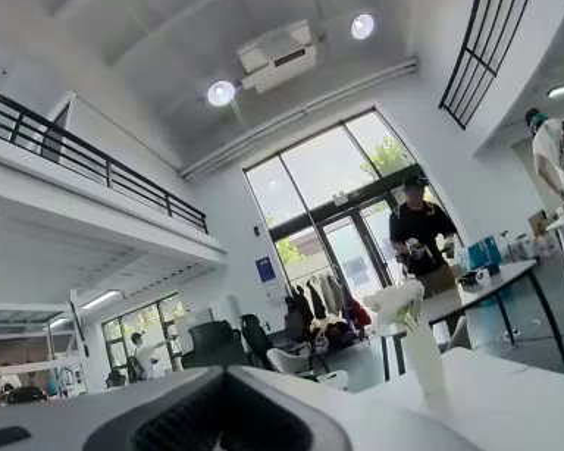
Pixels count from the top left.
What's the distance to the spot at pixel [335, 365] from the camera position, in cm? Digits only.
301.7

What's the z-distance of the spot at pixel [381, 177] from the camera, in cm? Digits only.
466.4

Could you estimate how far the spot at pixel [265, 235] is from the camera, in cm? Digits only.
451.2

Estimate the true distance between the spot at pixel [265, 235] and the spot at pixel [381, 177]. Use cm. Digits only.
269.6

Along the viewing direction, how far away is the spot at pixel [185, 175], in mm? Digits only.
5003

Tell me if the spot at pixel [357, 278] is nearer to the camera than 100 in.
No.

